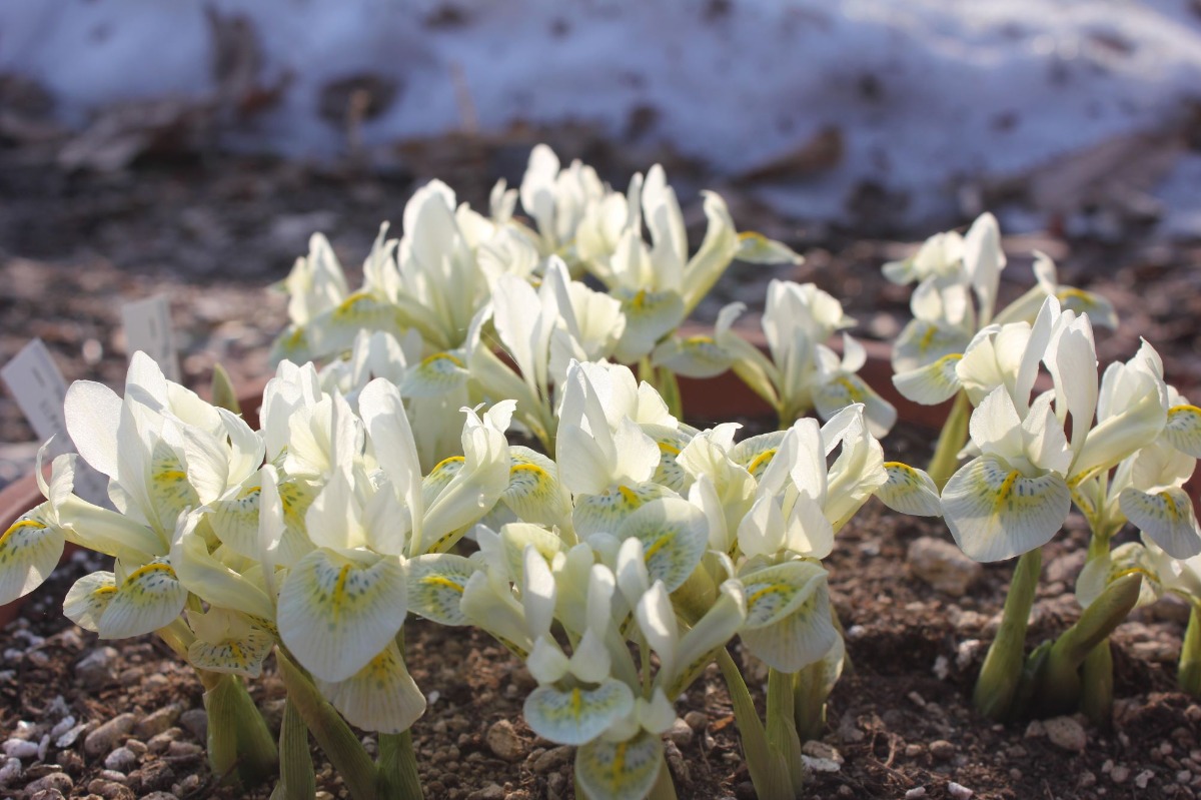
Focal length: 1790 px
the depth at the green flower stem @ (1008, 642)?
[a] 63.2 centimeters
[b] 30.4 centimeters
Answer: b
